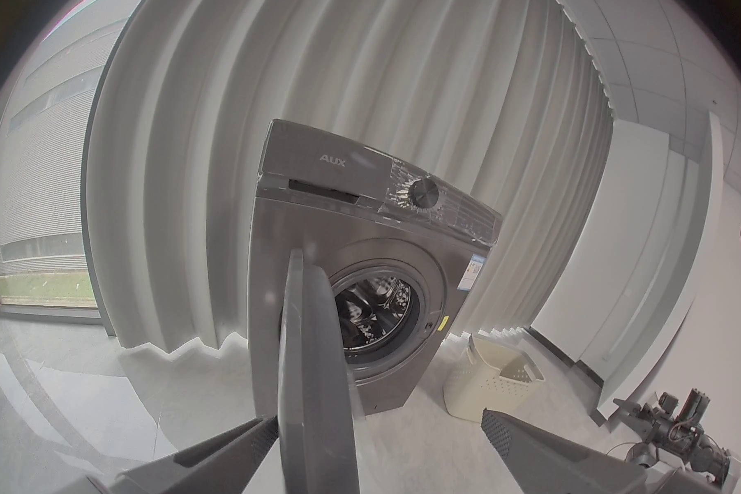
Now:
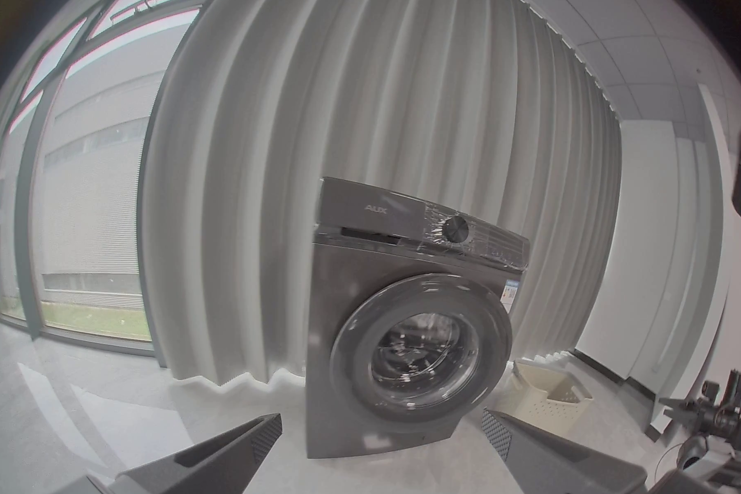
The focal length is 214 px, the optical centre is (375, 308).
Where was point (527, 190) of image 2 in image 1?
[505, 166]
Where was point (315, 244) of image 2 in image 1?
[262, 198]
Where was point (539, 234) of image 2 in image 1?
[511, 212]
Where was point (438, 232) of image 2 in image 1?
[403, 194]
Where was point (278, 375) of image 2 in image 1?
[229, 339]
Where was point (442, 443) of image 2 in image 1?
[394, 411]
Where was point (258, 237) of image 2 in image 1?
[206, 188]
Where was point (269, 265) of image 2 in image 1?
[218, 220]
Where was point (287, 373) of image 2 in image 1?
[239, 338]
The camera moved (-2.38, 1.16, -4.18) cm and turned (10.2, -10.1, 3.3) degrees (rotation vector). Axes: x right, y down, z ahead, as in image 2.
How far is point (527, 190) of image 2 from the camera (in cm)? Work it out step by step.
Match in image 1: (505, 166)
Lens distortion: too large to triangulate
Depth by eye ≈ 91.7 cm
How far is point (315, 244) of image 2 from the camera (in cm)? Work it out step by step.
Match in image 1: (262, 198)
Lens distortion: too large to triangulate
Depth by eye ≈ 38.6 cm
